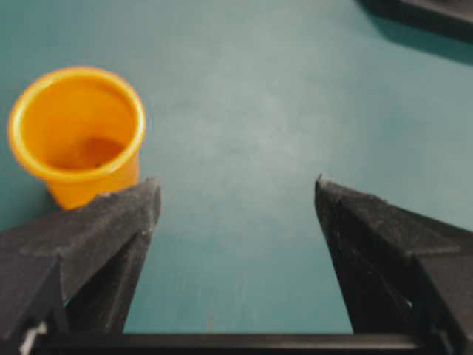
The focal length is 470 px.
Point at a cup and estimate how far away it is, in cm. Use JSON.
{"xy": [77, 126], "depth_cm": 26.2}
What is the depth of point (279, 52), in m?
0.333
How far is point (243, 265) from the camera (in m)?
0.263
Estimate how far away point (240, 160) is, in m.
0.293
